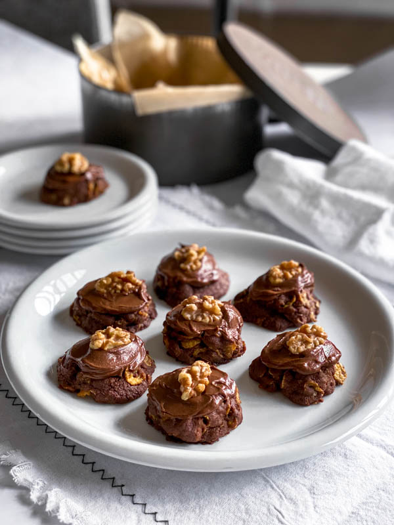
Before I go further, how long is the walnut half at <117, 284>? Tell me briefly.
Best guess, 3.2 cm.
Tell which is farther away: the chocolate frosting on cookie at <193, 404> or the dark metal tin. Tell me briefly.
The dark metal tin is further.
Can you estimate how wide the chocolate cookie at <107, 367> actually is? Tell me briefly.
5.9 cm or so.
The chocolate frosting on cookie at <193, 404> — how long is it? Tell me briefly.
About 5.0 cm, I think.
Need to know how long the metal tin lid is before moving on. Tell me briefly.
Roughly 16.3 cm.
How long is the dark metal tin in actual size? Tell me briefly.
Probably 15.7 cm.
